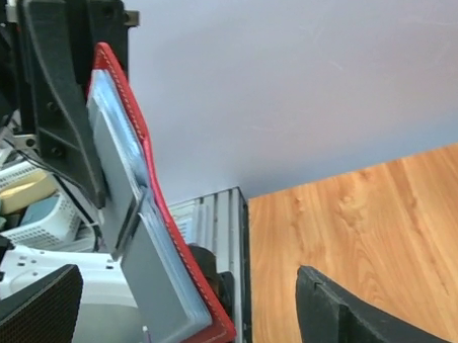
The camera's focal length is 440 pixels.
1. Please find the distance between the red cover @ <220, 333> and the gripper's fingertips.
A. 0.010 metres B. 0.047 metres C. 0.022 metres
B
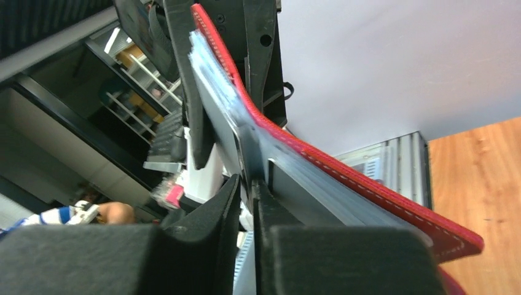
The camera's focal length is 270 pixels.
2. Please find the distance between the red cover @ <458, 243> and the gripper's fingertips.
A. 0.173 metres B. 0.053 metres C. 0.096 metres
C
